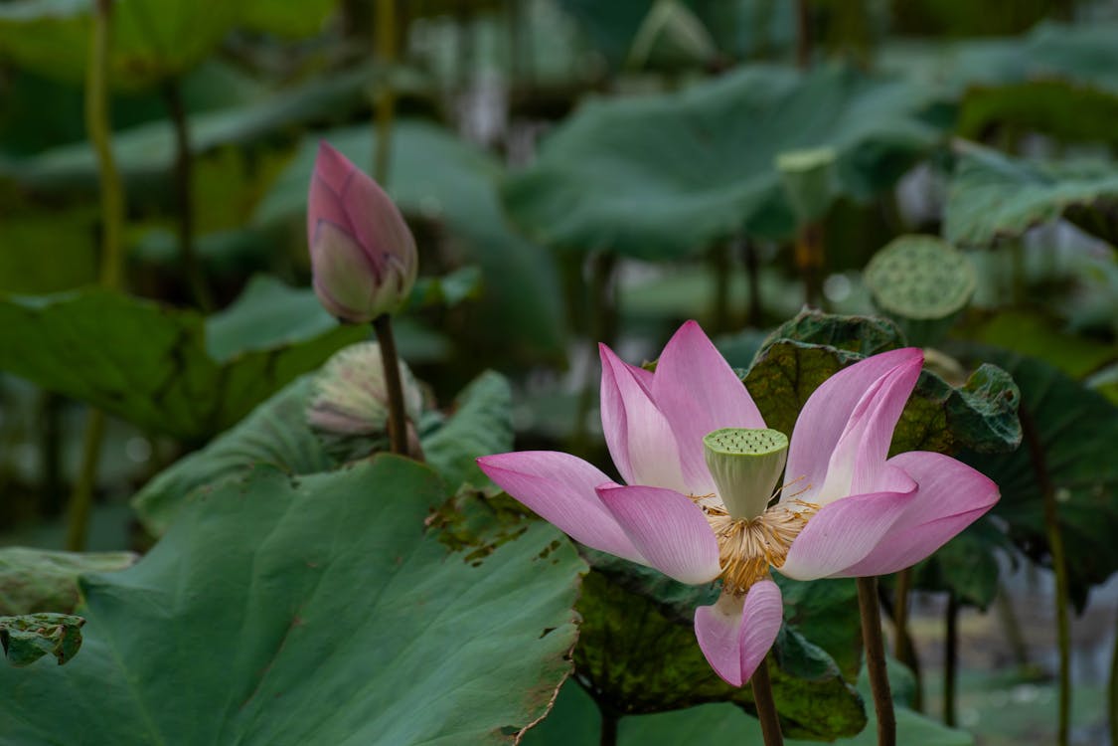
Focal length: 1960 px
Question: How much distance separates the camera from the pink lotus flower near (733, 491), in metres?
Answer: roughly 0.868m

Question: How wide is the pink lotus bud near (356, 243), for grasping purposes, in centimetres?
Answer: roughly 5.6cm

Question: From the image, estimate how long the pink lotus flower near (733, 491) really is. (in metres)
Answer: roughly 0.226m

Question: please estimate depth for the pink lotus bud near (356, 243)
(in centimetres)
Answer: roughly 108.8cm

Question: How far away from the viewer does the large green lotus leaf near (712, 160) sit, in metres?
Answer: roughly 2.044m

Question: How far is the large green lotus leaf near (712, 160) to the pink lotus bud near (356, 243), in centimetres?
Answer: roughly 100.5cm

